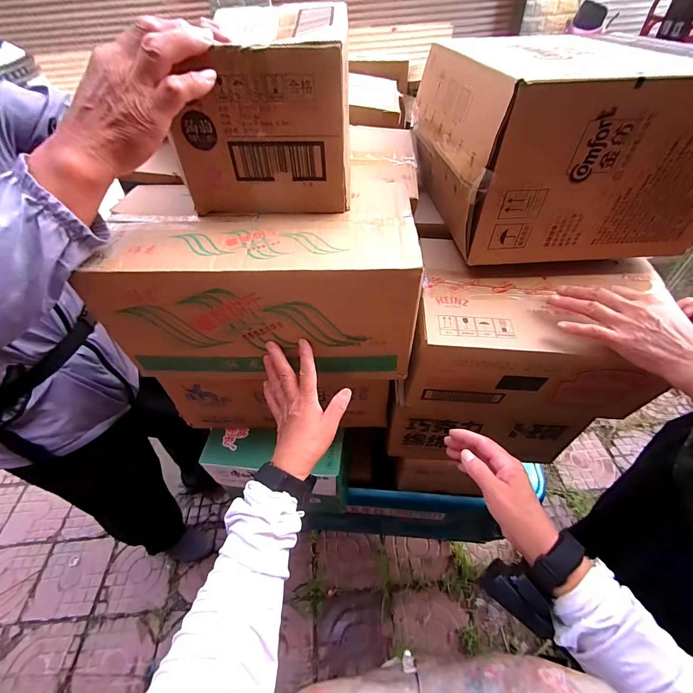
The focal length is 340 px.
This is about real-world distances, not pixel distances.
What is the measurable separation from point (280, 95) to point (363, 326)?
26.1cm

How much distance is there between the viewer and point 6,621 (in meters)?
1.15

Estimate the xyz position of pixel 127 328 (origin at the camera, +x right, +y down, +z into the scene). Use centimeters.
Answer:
(-28.1, -2.3, 43.6)

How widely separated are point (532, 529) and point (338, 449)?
36.2 cm

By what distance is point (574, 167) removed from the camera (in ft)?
1.33

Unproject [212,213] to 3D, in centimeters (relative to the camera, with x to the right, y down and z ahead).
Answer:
(-17.9, -17.8, 45.2)

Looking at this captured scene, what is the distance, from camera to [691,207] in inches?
17.87

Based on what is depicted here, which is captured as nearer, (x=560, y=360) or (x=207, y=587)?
(x=207, y=587)

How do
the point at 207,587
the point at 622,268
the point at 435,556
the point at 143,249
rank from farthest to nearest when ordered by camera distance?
1. the point at 435,556
2. the point at 622,268
3. the point at 143,249
4. the point at 207,587

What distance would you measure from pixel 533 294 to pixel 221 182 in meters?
0.46

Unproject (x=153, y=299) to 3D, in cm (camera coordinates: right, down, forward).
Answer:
(-22.5, -5.5, 39.5)

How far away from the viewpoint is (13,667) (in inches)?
42.20

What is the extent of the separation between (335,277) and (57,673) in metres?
1.57

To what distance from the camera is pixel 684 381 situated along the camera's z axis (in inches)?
15.05

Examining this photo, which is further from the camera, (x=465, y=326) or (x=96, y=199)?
(x=465, y=326)

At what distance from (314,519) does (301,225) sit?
46.48 inches

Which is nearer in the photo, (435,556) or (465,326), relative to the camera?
(465,326)

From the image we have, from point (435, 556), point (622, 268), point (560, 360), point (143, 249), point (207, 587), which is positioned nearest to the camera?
point (207, 587)

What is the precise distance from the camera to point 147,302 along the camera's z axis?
0.40 m

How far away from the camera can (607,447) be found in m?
1.45

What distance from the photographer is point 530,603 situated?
33.2 centimetres

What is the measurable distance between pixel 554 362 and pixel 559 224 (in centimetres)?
18.9

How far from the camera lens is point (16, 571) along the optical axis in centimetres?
125.7
